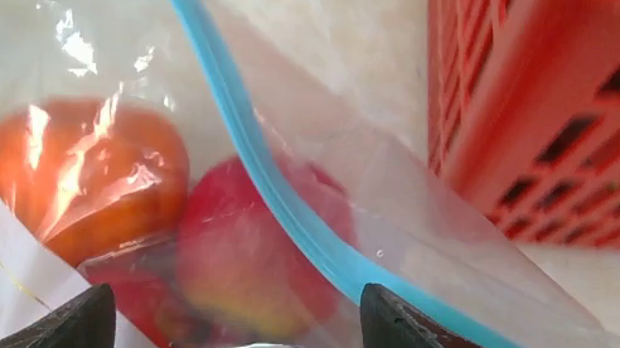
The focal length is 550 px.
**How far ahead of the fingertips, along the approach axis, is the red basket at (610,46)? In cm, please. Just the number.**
2.3

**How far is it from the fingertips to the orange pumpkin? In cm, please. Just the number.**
8.2

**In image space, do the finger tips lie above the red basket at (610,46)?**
no

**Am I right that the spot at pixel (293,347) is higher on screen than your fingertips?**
no

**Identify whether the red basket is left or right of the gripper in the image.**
right

